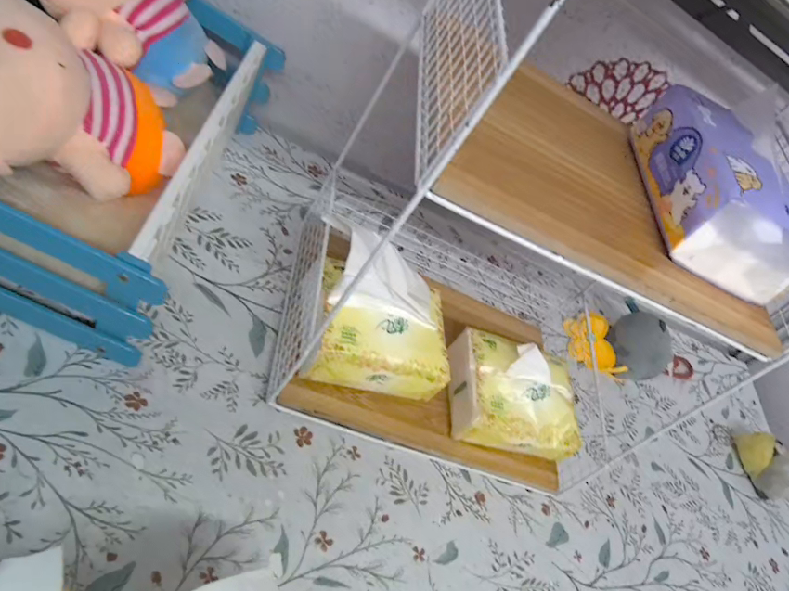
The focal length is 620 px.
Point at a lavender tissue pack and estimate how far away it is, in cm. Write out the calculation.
Pixel: (740, 232)
Endpoints: (651, 106), (781, 292)
Span in the image = √((781 − 651)² + (292 − 106)²) = 227 px
True span ≈ 16.4 cm
Distance = focal length × true span / span in the image = 620 × 16.4 / 227 = 44.8 cm
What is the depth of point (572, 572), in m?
0.568
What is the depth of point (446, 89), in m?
0.366
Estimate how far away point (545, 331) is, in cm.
72.8
